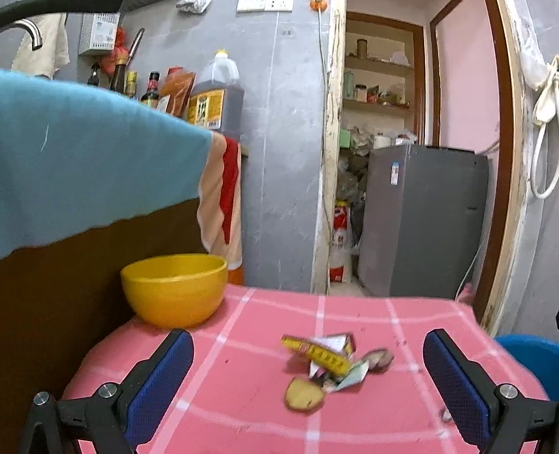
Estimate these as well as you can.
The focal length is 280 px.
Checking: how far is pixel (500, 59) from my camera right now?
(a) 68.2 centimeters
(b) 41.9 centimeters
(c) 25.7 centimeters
a

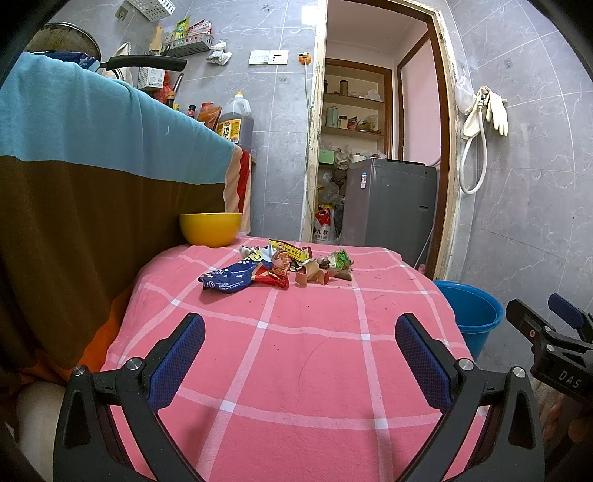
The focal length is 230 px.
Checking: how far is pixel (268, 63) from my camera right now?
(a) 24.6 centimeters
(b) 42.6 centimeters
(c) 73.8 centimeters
c

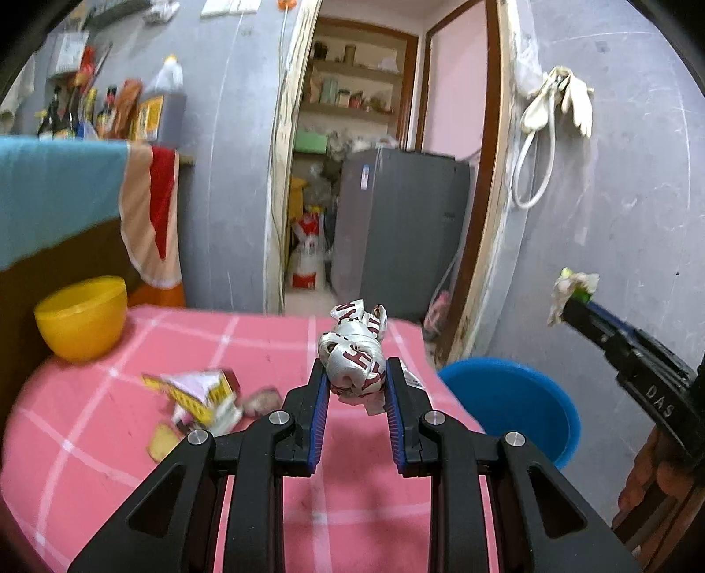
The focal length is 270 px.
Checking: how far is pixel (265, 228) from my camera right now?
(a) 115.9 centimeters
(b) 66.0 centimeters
b

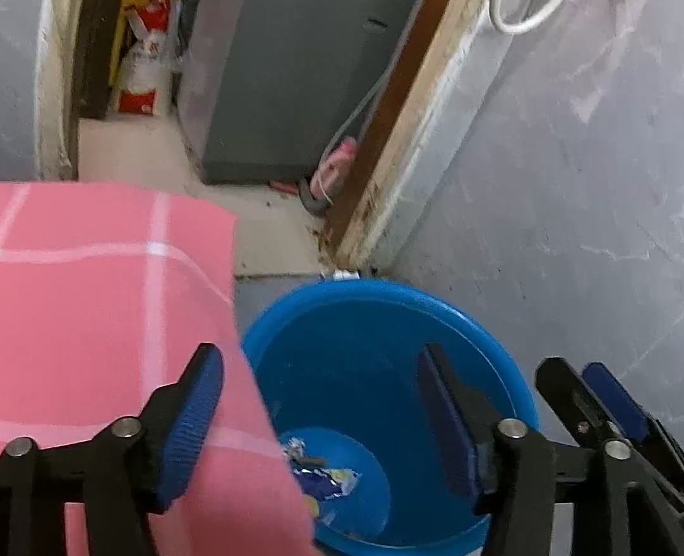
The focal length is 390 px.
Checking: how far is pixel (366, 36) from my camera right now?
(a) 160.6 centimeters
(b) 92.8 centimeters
b

